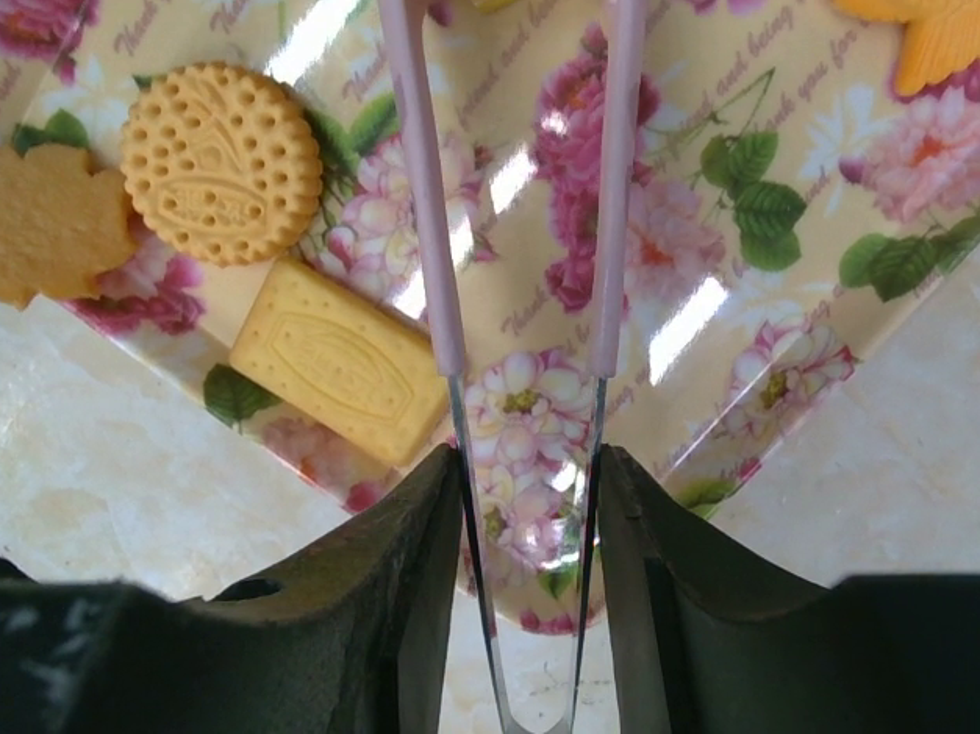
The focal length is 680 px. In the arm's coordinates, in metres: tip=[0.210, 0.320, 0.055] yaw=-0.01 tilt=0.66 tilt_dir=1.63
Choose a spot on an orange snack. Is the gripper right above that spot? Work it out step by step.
Orange snack: at (968, 22)
Going straight down, the gripper lands at: (542, 410)
Gap right in the image ~ 0.091 m
Gap up in the image ~ 0.093 m
Image right, in the arm's axes = (cos(yaw), sin(yaw)) = (cos(-0.01), sin(-0.01)) = (1.000, -0.010)
Image up, in the arm's axes = (-sin(yaw), cos(yaw)) = (0.010, 1.000)
Move = gap right * image right + gap up * image up = 0.091 * (1.000, -0.010) + 0.093 * (0.010, 1.000) = (0.092, 0.092) m
Goal = tip + move = (0.210, 0.320) + (0.092, 0.092) = (0.302, 0.412) m
Distance to move = sqrt(0.092**2 + 0.092**2) = 0.130 m
Lined up (within 0.02 m)? 0.130 >= 0.02, so no
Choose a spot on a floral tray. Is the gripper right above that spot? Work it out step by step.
Floral tray: at (826, 188)
Going straight down, the gripper lands at: (542, 410)
Gap right in the image ~ 0.069 m
Gap up in the image ~ 0.059 m
Image right, in the arm's axes = (cos(yaw), sin(yaw)) = (cos(-0.01), sin(-0.01)) = (1.000, -0.010)
Image up, in the arm's axes = (-sin(yaw), cos(yaw)) = (0.010, 1.000)
Move = gap right * image right + gap up * image up = 0.069 * (1.000, -0.010) + 0.059 * (0.010, 1.000) = (0.070, 0.058) m
Goal = tip + move = (0.210, 0.320) + (0.070, 0.058) = (0.280, 0.378) m
Distance to move = sqrt(0.070**2 + 0.058**2) = 0.091 m
Lined up (within 0.02 m)? 0.091 >= 0.02, so no
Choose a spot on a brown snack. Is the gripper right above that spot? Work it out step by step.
Brown snack: at (222, 163)
Going straight down, the gripper lands at: (542, 410)
Gap right in the image ~ -0.077 m
Gap up in the image ~ 0.063 m
Image right, in the arm's axes = (cos(yaw), sin(yaw)) = (cos(-0.01), sin(-0.01)) = (1.000, -0.010)
Image up, in the arm's axes = (-sin(yaw), cos(yaw)) = (0.010, 1.000)
Move = gap right * image right + gap up * image up = -0.077 * (1.000, -0.010) + 0.063 * (0.010, 1.000) = (-0.076, 0.064) m
Goal = tip + move = (0.210, 0.320) + (-0.076, 0.064) = (0.134, 0.384) m
Distance to move = sqrt((-0.076)**2 + 0.064**2) = 0.099 m
Lined up (within 0.02 m)? 0.099 >= 0.02, so no
